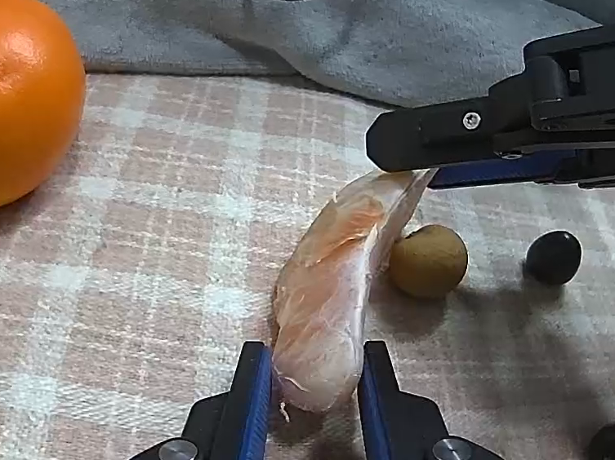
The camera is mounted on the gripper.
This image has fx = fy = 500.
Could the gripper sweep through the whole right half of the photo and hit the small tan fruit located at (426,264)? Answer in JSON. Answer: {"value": "yes"}
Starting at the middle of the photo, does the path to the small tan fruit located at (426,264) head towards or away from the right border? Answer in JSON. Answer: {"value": "towards"}
